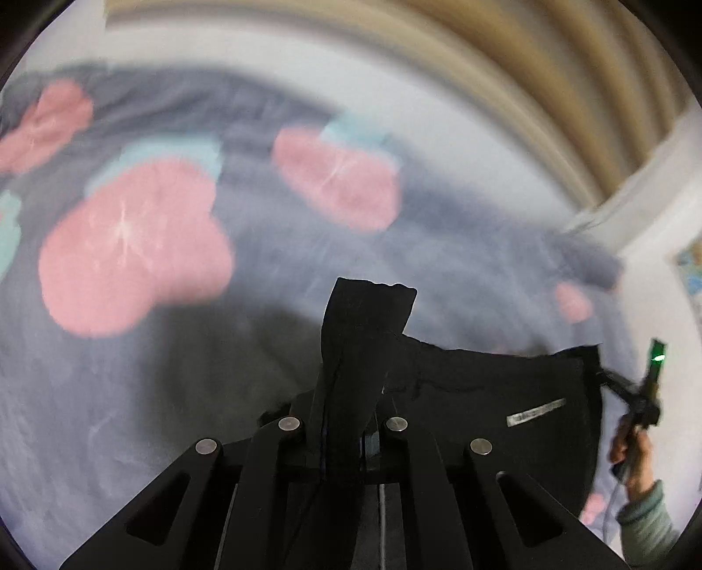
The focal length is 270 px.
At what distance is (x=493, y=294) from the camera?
1.465 ft

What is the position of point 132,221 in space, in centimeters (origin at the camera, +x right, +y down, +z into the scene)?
(-21.8, -7.6, 20.9)

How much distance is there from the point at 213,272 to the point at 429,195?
1.320ft

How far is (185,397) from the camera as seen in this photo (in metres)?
0.168

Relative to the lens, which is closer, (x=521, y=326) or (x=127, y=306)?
(x=127, y=306)

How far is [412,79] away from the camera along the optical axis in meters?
0.385

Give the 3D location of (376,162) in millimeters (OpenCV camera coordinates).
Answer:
(55, -229, 427)

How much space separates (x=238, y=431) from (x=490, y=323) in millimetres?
400

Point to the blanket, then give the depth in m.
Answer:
(176,395), 0.166 m

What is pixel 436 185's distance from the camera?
1.575ft

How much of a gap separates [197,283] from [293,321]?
0.096 m

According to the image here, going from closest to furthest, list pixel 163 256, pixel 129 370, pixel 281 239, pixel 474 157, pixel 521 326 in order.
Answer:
pixel 129 370
pixel 163 256
pixel 281 239
pixel 521 326
pixel 474 157

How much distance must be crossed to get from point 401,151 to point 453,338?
0.375 metres

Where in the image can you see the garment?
(505, 395)

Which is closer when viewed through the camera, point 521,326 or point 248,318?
point 248,318

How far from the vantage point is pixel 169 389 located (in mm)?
166

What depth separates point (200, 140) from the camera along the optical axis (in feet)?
0.975

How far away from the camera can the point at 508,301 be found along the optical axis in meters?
0.456

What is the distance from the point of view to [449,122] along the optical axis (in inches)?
18.25
